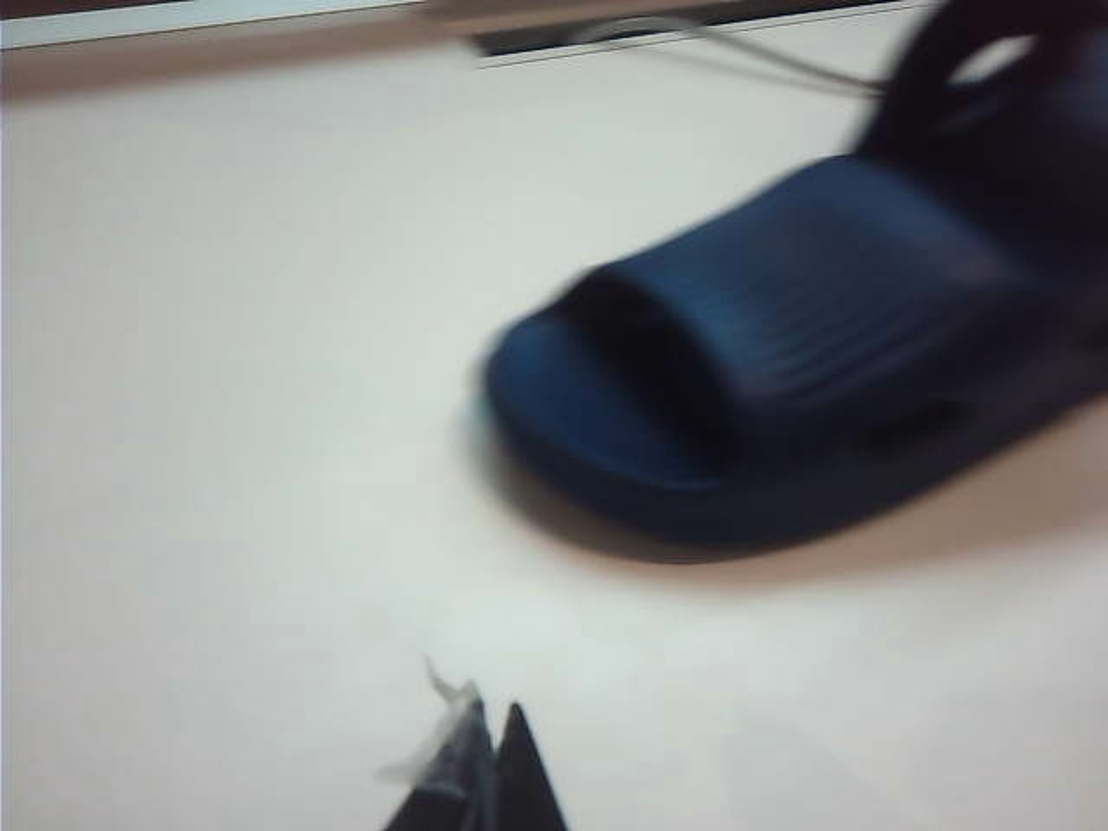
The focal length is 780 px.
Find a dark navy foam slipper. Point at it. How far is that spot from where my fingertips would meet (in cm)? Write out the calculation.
Where the fingertips would meet: at (492, 732), depth ≈ 9.5 cm
Dark navy foam slipper: at (755, 381), depth ≈ 21.1 cm
Forward = object depth − fingertip depth = 21.1 − 9.5 = 11.6 cm
Right of the fingertips ≈ 6.0 cm
Down from the fingertips ≈ -4.8 cm
Total distance = √(forward² + right² + down²) = √(11.6² + 6.0² + (-4.8)²) = 13.9 cm
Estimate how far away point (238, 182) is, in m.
0.40
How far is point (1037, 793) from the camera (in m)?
0.18
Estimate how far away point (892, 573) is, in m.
0.23
